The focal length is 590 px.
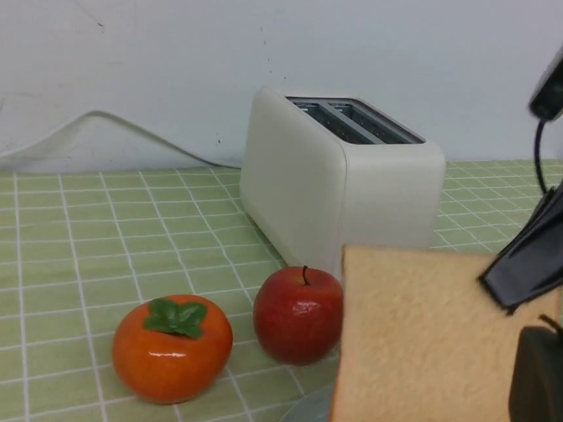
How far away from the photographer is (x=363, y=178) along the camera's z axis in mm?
497

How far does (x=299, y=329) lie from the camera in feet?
1.48

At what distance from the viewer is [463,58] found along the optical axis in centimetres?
93.6

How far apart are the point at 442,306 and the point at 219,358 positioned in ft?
0.66

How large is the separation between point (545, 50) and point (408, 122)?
283mm

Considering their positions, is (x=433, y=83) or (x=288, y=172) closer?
(x=288, y=172)

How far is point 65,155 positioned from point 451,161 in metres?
0.63

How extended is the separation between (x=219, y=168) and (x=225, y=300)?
321 mm

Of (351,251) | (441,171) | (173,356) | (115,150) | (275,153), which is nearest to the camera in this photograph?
(351,251)

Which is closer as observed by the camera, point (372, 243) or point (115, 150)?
point (372, 243)

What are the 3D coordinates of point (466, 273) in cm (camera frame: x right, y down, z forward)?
(8.7, 2.9, 27.2)

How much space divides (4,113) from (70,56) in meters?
0.10

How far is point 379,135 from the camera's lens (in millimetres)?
595

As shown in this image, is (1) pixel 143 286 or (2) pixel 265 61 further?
(2) pixel 265 61

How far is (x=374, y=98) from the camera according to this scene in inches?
35.82

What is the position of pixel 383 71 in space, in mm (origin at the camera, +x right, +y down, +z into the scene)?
(156, -213, 892)

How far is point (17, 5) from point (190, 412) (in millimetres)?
496

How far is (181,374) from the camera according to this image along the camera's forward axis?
0.40 metres

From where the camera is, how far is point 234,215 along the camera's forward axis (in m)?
0.71

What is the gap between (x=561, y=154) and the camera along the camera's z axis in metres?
1.15

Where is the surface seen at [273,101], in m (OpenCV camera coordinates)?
(-0.008, -0.113, 0.612)

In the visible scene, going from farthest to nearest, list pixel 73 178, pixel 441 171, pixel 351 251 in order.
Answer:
1. pixel 73 178
2. pixel 441 171
3. pixel 351 251

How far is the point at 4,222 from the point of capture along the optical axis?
622 mm
